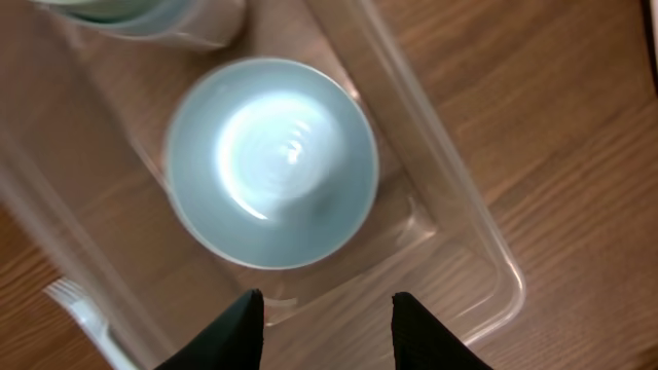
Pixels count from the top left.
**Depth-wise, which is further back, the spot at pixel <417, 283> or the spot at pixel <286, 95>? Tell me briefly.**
The spot at pixel <417, 283> is farther.

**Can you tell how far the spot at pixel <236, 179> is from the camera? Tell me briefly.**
Around 22.5 cm.

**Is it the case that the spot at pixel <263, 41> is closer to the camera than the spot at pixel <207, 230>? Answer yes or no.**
No

